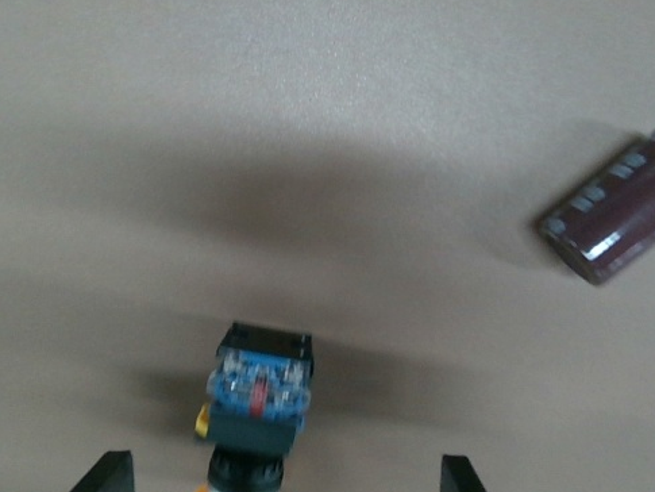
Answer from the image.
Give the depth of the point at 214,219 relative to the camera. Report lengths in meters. The point at 214,219 sits about 0.196 meters away.
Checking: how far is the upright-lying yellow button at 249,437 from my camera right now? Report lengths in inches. Approximately 7.3 inches.
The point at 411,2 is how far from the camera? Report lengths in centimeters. The camera is 18.1 centimeters from the point at 411,2.
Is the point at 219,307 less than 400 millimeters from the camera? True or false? True
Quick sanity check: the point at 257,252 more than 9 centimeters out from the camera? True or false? True
